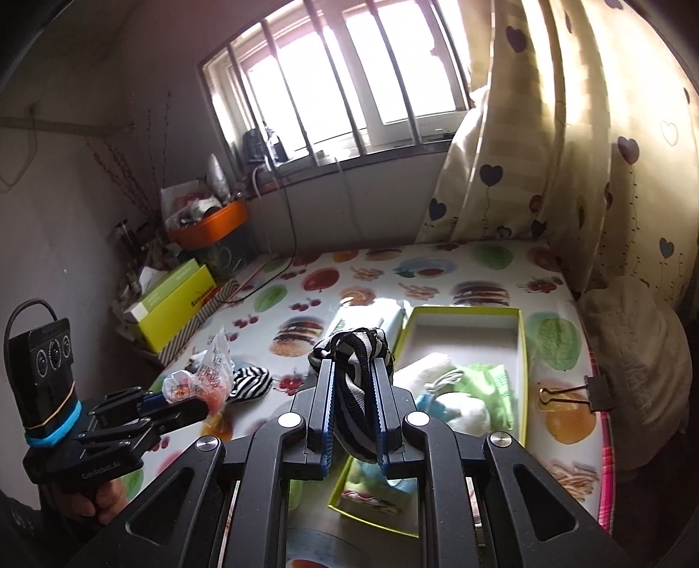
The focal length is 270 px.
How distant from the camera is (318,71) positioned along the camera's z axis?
0.570m

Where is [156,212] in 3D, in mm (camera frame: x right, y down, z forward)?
(-778, -301, 861)

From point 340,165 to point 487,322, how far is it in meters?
0.514

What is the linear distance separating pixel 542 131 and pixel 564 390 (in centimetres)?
42.3

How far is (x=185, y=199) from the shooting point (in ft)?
2.416

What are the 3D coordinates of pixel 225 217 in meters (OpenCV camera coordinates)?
(-0.369, -0.201, 0.726)

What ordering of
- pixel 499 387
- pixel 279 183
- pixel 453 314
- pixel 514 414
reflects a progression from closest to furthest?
pixel 514 414, pixel 499 387, pixel 453 314, pixel 279 183

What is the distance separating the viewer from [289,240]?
808 millimetres

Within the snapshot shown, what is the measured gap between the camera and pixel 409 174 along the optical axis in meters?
0.579

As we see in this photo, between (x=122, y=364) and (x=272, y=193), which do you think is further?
(x=122, y=364)

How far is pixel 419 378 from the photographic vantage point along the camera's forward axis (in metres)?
0.257

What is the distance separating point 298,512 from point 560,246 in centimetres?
69.1

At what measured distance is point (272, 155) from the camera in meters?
0.712

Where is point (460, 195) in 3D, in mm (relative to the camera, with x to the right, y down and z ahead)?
(228, -185, 503)

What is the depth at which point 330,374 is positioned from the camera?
106 millimetres

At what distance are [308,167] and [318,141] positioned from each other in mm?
82

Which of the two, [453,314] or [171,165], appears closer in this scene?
[453,314]

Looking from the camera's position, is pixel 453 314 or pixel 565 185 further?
pixel 565 185

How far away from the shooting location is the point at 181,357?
0.489 metres

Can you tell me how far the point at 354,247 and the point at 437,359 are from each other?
0.494 m

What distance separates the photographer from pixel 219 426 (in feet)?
1.049

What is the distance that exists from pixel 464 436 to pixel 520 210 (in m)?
0.527

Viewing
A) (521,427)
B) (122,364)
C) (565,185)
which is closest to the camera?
(521,427)
